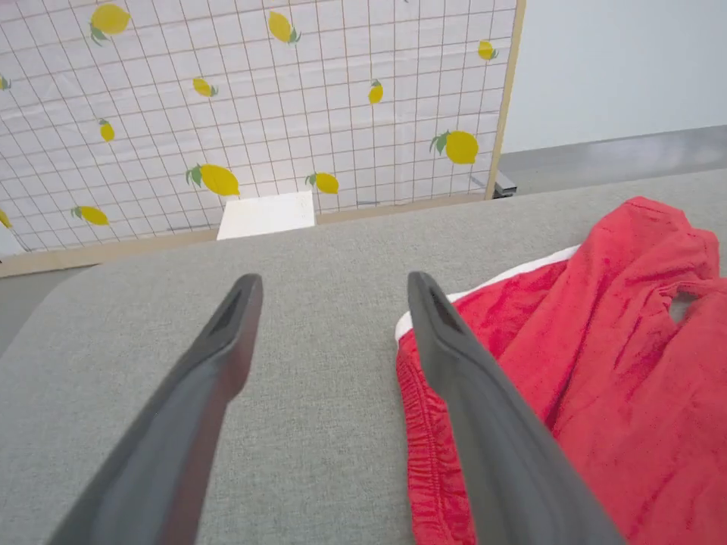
How far off is pixel (597, 281) from whoever took this picture in meters?
Answer: 0.28 m
Estimate the extra distance from the camera to pixel (110, 379) compared with the gathered waistband at (424, 453). Report lengths in meters.
Answer: 0.06 m
From where the camera is, is pixel (4, 189) the more distant one compared to pixel (276, 292)? (Y/N)
Answer: Y
What's the camera depth reading for pixel (224, 86) in meters?
Answer: 0.71 m
Estimate the distance that separates the gathered waistband at (424, 453) and pixel (19, 158). Report lengths in meters.
Answer: 1.01 m
Give me the direct distance from pixel (110, 379) to pixel (640, 20). Report lengths in meters.
Answer: 1.34 m
What's the z-distance of pixel (19, 158) from the camera in meters?
Answer: 0.71 m
